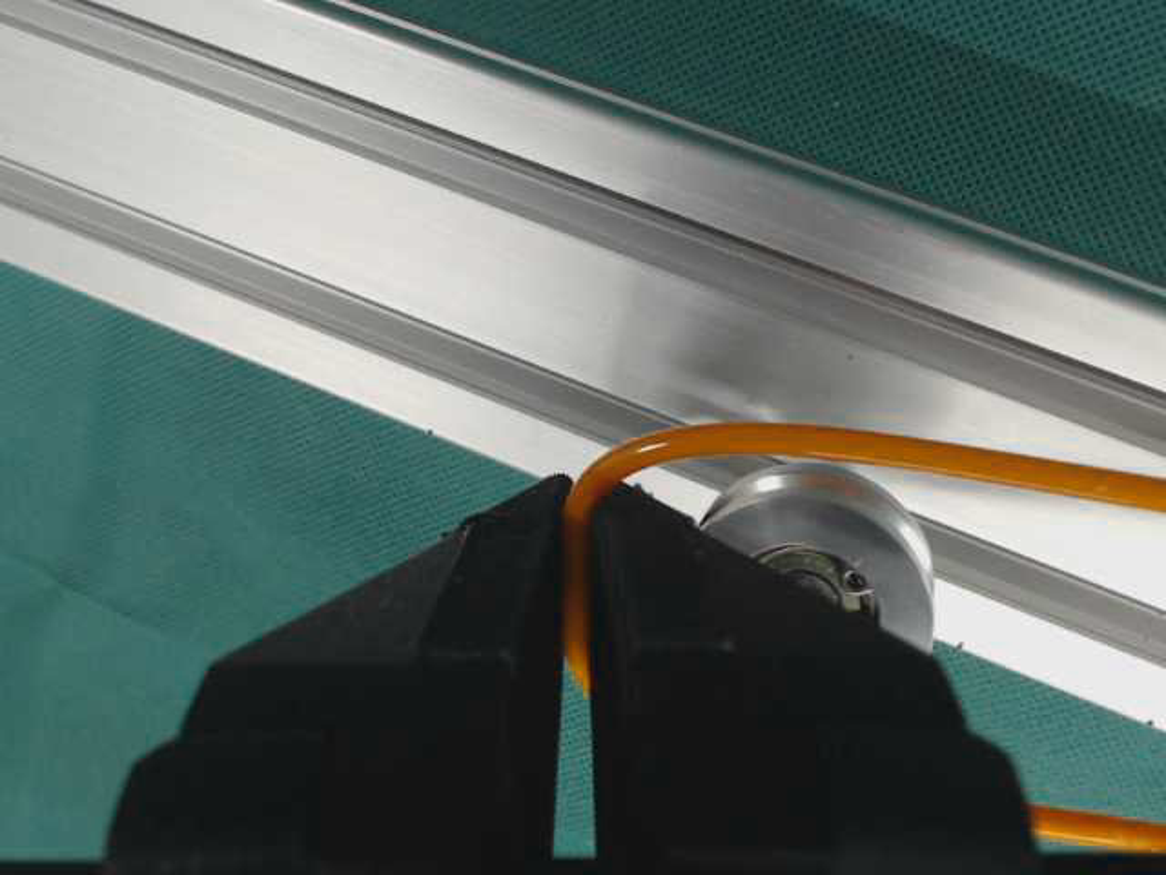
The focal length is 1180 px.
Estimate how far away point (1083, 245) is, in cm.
17.7
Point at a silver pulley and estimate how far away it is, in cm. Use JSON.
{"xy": [826, 533], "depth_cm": 13.9}
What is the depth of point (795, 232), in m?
0.158
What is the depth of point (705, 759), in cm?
7.5
